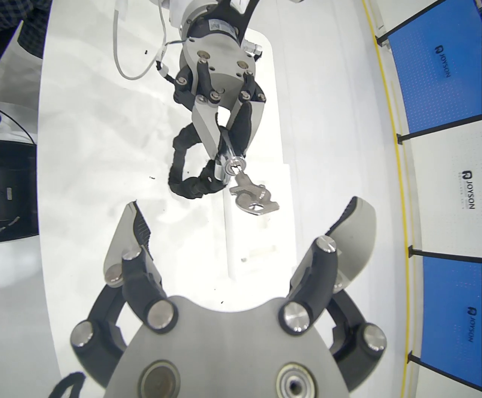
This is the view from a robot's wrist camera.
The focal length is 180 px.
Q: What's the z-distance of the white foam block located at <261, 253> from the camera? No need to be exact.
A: 0.49 m
